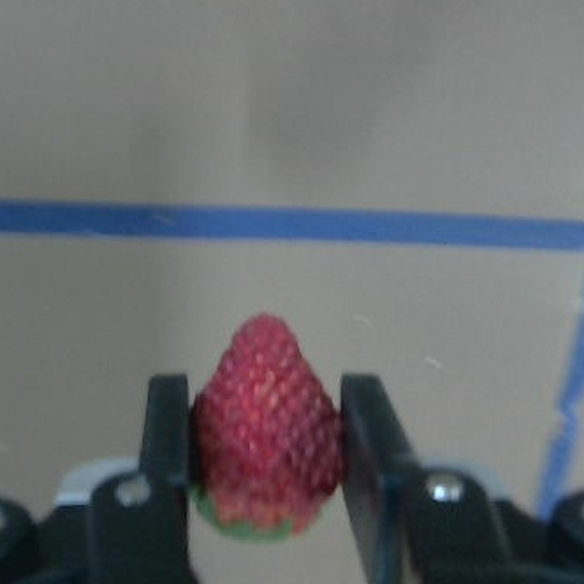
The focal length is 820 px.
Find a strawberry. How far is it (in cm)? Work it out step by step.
Pixel: (266, 419)
Endpoints: (264, 313), (269, 537)
Size in pixels = √((269 − 264)² + (537 − 313)²) = 224 px
Real size ≈ 4.0 cm
Depth = focal length × real size / size in pixels = 820 × 4.0 / 224 = 14.6 cm
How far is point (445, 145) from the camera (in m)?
0.233
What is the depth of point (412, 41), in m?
0.221
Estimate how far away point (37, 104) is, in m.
0.215
